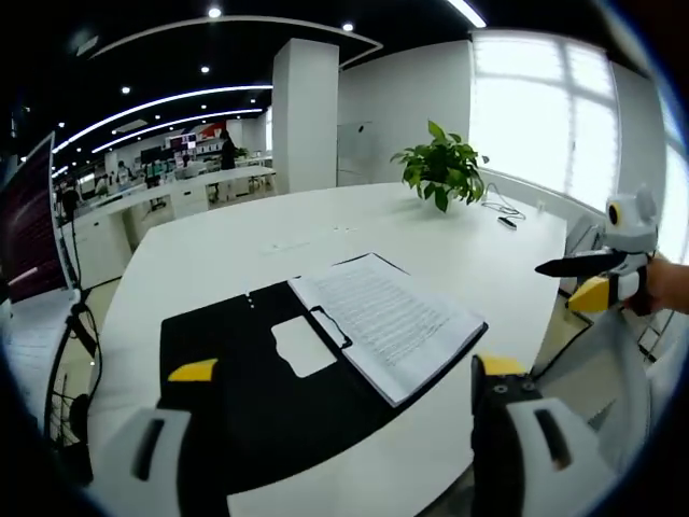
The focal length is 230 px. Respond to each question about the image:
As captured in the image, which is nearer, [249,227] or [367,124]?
[249,227]

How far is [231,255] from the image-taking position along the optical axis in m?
0.530

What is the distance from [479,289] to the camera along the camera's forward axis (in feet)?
1.370

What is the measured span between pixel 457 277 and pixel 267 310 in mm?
393

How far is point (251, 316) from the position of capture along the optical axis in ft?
1.137

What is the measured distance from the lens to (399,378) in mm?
239

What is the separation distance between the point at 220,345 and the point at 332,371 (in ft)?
0.568

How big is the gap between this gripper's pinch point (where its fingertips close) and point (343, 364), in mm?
176

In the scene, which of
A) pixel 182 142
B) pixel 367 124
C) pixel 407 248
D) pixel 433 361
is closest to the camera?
pixel 433 361

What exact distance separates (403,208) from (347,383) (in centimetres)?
80.2

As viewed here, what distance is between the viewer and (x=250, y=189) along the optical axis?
4510mm

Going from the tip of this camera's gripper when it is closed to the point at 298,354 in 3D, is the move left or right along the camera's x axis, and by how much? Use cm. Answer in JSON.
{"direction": "left", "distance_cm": 6.8}

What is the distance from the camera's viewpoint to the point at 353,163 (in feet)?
11.655

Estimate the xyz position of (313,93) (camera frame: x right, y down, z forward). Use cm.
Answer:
(-42.1, -211.9, 233.2)

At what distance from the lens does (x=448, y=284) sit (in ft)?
1.424

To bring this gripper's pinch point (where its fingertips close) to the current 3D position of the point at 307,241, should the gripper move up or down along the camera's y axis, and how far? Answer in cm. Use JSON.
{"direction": "up", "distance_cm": 10.3}

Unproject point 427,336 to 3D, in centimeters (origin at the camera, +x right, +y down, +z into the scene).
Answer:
(11.8, 11.3, 30.0)

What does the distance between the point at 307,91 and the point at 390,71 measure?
51.94 inches

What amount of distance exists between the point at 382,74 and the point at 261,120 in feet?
16.019

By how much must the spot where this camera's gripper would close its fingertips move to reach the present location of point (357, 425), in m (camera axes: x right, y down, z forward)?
(0.009, 0.123, 0.081)

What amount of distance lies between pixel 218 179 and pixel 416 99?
2.596 metres

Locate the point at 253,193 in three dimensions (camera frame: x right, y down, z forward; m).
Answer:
(-1.980, -1.380, 4.409)

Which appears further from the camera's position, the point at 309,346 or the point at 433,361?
the point at 309,346

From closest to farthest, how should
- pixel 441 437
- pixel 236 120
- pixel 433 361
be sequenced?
pixel 441 437 → pixel 433 361 → pixel 236 120

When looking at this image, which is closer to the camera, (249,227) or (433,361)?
(433,361)

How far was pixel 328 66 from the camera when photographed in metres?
2.220

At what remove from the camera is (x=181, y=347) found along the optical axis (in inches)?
10.47
